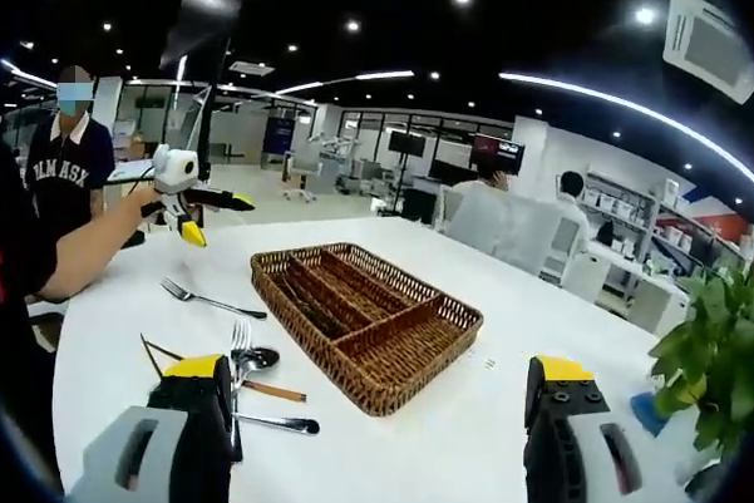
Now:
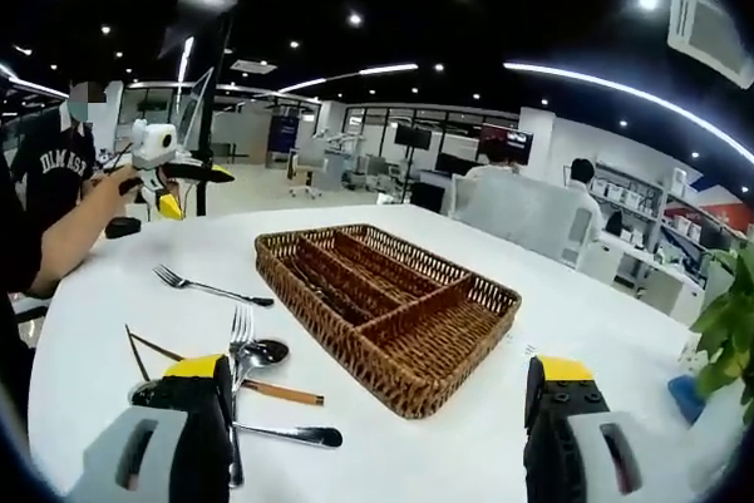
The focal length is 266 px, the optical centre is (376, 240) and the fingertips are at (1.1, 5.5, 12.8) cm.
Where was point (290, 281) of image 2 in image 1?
[280, 299]
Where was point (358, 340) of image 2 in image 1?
[333, 351]
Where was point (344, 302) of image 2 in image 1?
[326, 316]
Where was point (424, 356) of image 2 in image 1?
[391, 366]
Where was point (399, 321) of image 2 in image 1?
[371, 336]
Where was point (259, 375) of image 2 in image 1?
[255, 376]
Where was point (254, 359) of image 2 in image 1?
[251, 364]
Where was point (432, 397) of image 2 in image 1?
[390, 399]
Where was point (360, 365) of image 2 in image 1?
[336, 370]
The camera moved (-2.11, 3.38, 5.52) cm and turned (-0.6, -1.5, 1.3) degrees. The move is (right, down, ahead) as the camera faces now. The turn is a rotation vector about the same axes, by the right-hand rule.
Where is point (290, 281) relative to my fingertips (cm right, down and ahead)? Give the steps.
In image 1: (280, 299)
Lens distortion: too large to triangulate
Depth: about 30.3 cm
Right of the camera: about -10.3 cm
Down from the camera: about 4.9 cm
Offset = (right, down, depth) - fingertips = (-10.3, 4.9, 30.3) - (1.1, 5.5, 12.8) = (-11.4, -0.6, 17.5) cm
If I closed now, would that point be between the fingertips? no
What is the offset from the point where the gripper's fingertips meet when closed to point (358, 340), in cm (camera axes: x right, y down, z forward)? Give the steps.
In image 1: (333, 351)
Lens distortion: too large to triangulate
Depth: about 22.3 cm
Right of the camera: about -1.6 cm
Down from the camera: about 8.8 cm
Offset = (right, down, depth) - fingertips = (-1.6, 8.8, 22.3) - (1.1, 5.5, 12.8) = (-2.7, 3.3, 9.5) cm
If I closed now, would that point be between the fingertips? no
